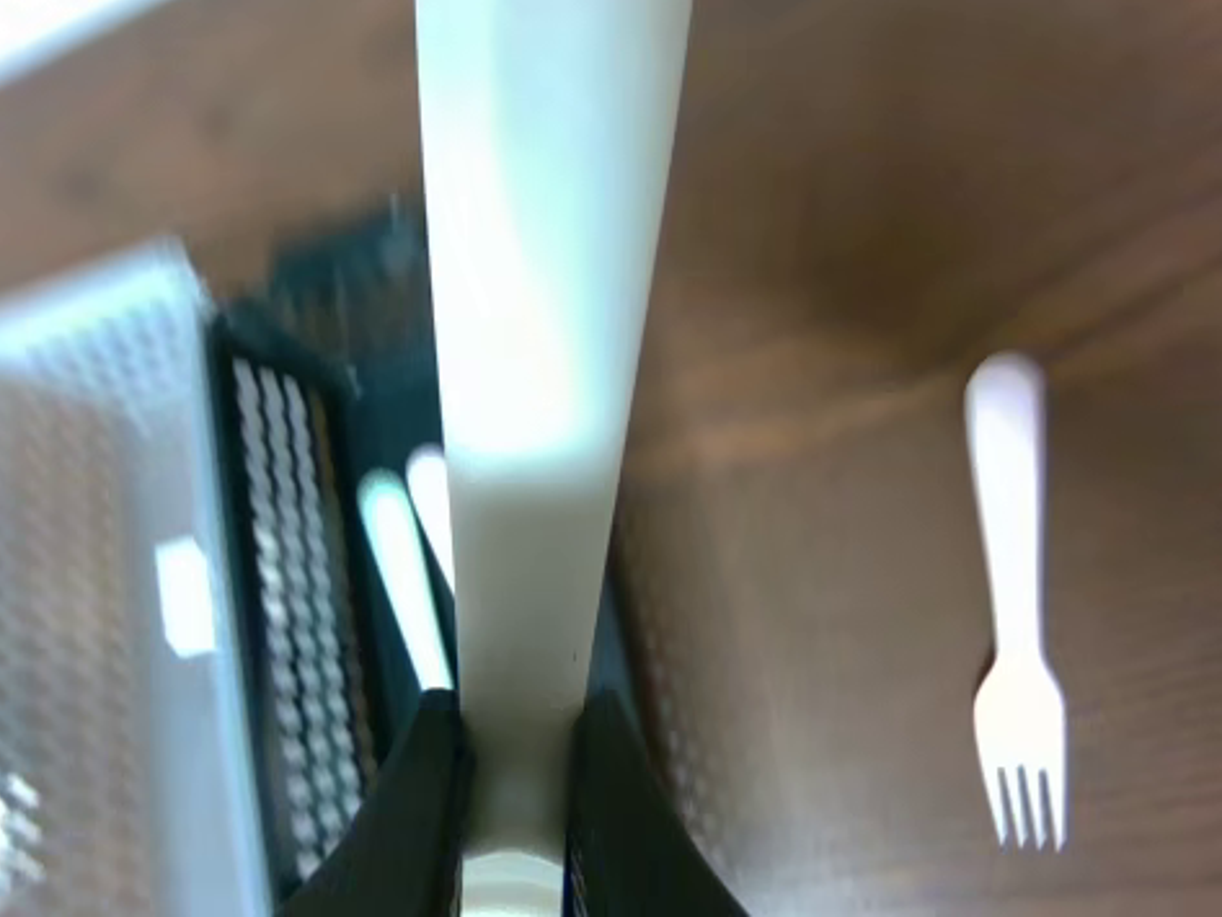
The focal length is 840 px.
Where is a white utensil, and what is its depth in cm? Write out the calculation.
Pixel: (1019, 698)
Edge pixels: (1010, 354), (1023, 845)
Size in the image = sqrt((1023 - 1010)**2 + (845 - 354)**2) = 491 px
True size ~ 16.6 cm
Distance = focal length * true size / size in the image = 840 * 16.6 / 491 = 28.4 cm
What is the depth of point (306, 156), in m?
0.41
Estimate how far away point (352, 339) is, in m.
0.33
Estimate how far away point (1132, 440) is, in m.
0.28
